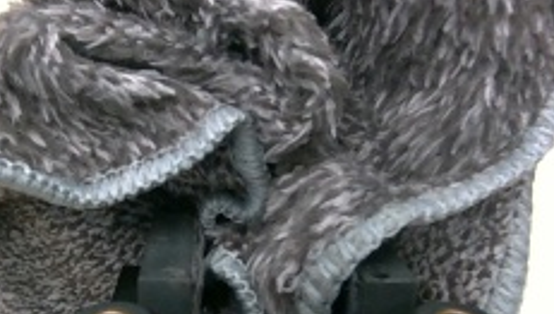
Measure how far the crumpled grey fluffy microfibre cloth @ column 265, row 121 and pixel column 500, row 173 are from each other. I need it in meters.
0.035 meters or so.
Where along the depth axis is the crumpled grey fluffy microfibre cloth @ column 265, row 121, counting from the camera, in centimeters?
I'd say 8.4 centimeters.
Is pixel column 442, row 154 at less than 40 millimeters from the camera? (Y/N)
N
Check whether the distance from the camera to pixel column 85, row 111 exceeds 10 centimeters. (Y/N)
N
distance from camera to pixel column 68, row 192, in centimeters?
Looks like 7.6 centimeters.
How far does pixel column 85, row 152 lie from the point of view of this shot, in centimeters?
The camera is 7.9 centimeters from pixel column 85, row 152.
